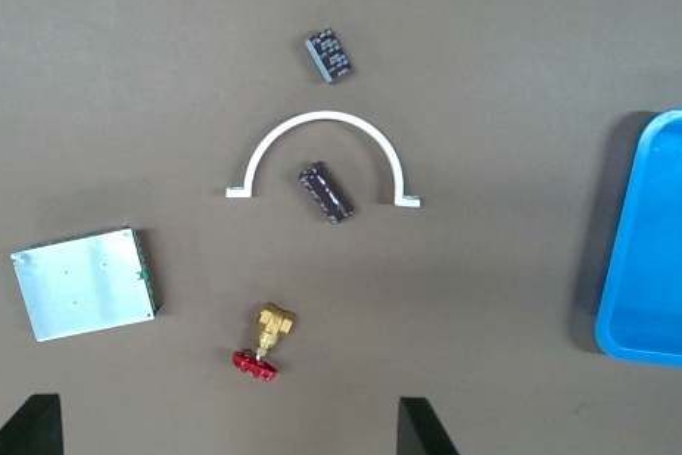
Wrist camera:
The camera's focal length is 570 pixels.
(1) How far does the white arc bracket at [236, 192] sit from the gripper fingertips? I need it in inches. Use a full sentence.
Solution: Distance from the claw tips to the white arc bracket at [236, 192] is estimated at 16.7 inches.
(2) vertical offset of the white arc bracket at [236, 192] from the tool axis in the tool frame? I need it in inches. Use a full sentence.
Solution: In the gripper's frame, the vertical correction needed to align with the white arc bracket at [236, 192] is 1.8 inches up.
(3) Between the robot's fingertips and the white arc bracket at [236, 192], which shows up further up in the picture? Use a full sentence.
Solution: The white arc bracket at [236, 192] is further up in the picture.
